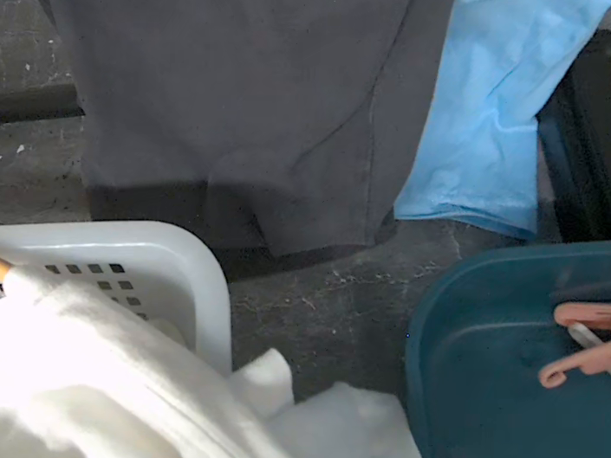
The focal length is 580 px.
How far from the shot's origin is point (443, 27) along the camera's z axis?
0.259m

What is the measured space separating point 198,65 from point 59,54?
0.572 feet

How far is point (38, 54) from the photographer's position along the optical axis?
420 mm

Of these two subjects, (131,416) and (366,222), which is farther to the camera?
(366,222)

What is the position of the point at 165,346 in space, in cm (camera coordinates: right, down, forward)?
(-5.5, 4.1, 22.0)

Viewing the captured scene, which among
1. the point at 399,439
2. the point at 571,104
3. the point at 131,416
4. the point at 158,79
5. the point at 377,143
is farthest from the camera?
the point at 571,104

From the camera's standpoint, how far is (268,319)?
339 mm

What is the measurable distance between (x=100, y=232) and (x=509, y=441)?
0.219 m

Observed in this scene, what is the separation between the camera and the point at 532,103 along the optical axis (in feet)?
1.122

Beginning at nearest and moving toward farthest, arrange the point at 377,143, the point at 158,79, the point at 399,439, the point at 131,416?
the point at 131,416 → the point at 399,439 → the point at 377,143 → the point at 158,79

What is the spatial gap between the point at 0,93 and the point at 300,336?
284 millimetres

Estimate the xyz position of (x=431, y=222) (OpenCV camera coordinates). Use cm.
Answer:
(7.0, -0.5, 35.7)

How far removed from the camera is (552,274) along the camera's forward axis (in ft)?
0.986

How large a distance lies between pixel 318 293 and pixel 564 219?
0.464 ft

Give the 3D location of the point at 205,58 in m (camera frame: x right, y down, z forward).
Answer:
(-0.056, -0.088, 0.307)

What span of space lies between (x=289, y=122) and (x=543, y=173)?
15.8 cm

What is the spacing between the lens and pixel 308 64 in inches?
10.90

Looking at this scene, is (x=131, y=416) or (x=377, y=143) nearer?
(x=131, y=416)

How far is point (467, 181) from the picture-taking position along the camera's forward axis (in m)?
0.361

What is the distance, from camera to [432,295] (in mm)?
271

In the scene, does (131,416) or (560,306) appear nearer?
(131,416)

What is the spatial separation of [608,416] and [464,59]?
177 mm

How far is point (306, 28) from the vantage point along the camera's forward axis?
258 mm
